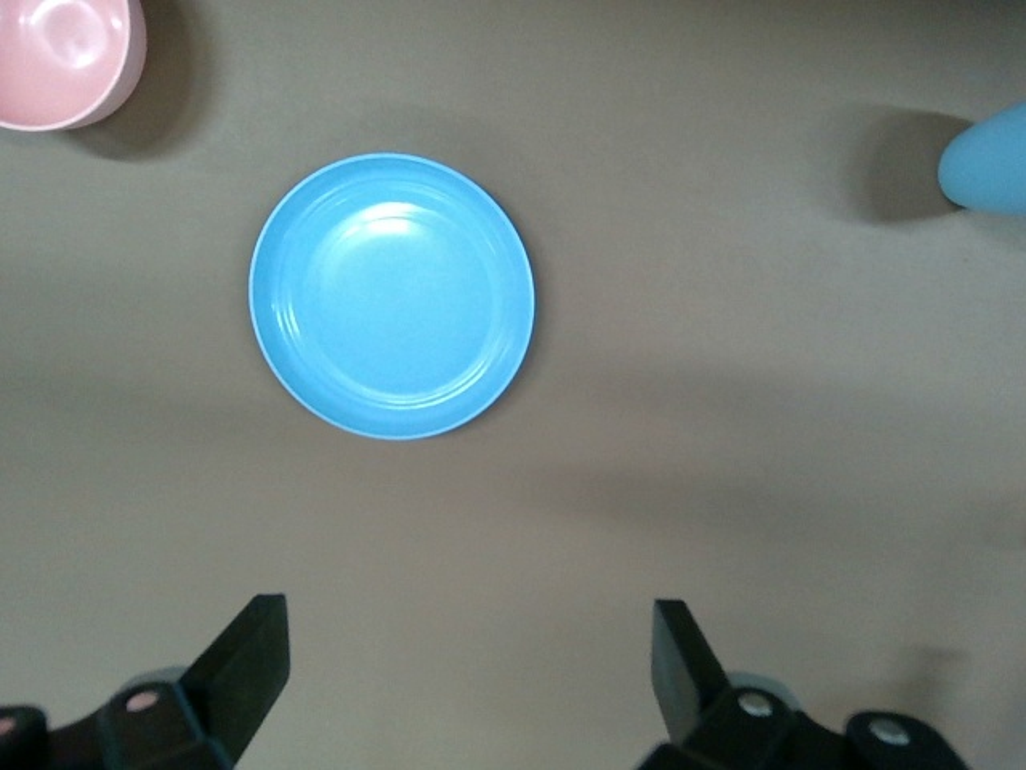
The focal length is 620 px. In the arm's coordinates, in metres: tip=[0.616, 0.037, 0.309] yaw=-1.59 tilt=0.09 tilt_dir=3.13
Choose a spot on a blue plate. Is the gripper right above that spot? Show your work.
Blue plate: at (391, 295)
Spot straight below the gripper: (497, 388)
Offset right in the picture ≈ -0.075 m
Offset up in the picture ≈ 0.067 m
Picture right, in the arm's axes = (cos(yaw), sin(yaw)) = (cos(-1.59), sin(-1.59)) = (-0.019, -1.000)
Picture up, in the arm's axes = (-sin(yaw), cos(yaw)) = (1.000, -0.019)
Move = offset right × picture right + offset up × picture up = -0.075 × (-0.019, -1.000) + 0.067 × (1.000, -0.019) = (0.068, 0.074) m
Goal = tip + move = (0.616, 0.037) + (0.068, 0.074) = (0.684, 0.111) m
Length of the move = √(0.068² + 0.074²) = 0.100 m
Lined up (within 0.02 m)? 0.100 ≥ 0.02, so no
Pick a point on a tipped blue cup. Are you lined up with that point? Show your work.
Tipped blue cup: at (986, 159)
Spot straight below the gripper: (497, 388)
Offset right in the picture ≈ 0.312 m
Offset up in the picture ≈ 0.151 m
Picture right, in the arm's axes = (cos(yaw), sin(yaw)) = (cos(-1.59), sin(-1.59)) = (-0.019, -1.000)
Picture up, in the arm's axes = (-sin(yaw), cos(yaw)) = (1.000, -0.019)
Move = offset right × picture right + offset up × picture up = 0.312 × (-0.019, -1.000) + 0.151 × (1.000, -0.019) = (0.145, -0.315) m
Goal = tip + move = (0.616, 0.037) + (0.145, -0.315) = (0.761, -0.278) m
Length of the move = √(0.145² + (-0.315)²) = 0.347 m
Lined up (within 0.02 m)? 0.347 ≥ 0.02, so no
